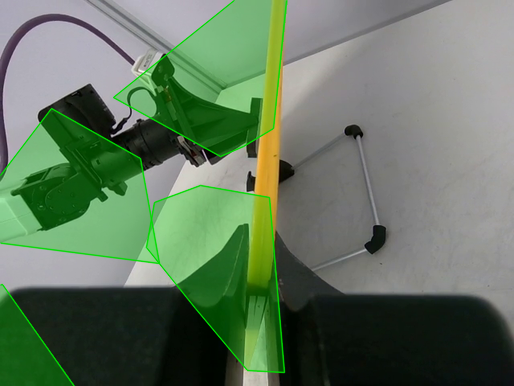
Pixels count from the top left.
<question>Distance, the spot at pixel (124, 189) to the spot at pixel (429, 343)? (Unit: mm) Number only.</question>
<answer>433</answer>
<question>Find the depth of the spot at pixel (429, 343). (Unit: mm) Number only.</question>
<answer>31</answer>
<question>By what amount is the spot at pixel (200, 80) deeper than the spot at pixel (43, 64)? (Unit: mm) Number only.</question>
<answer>167</answer>
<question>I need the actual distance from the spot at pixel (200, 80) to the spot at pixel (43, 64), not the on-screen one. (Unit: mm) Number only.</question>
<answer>358</answer>
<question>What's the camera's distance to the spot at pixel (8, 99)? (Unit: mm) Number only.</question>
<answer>653</answer>
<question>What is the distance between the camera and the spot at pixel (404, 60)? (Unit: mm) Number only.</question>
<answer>347</answer>
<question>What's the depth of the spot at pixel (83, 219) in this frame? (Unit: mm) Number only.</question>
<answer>753</answer>
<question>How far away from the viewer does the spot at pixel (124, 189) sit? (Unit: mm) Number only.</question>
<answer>417</answer>
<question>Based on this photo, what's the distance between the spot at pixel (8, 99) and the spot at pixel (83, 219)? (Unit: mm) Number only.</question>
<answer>296</answer>
